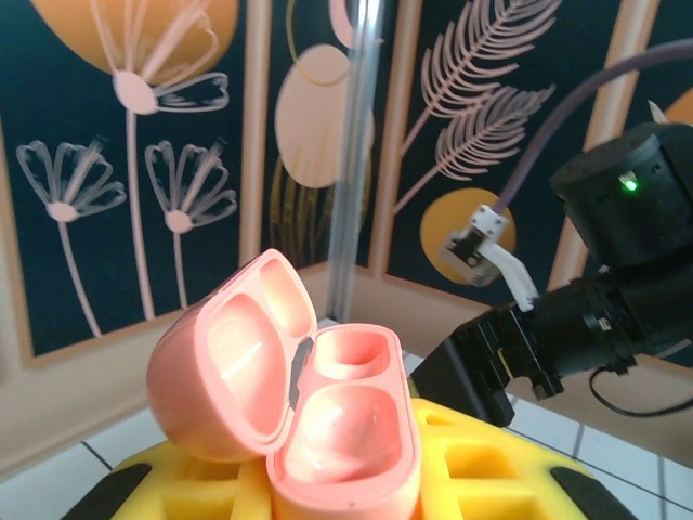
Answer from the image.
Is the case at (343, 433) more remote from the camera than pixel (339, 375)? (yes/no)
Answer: no
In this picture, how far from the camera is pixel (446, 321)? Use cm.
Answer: 83.7
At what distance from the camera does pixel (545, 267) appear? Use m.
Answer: 0.716
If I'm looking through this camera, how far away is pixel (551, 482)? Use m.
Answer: 0.059
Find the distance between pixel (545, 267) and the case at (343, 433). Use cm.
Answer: 72.8
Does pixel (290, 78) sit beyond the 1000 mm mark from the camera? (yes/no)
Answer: no
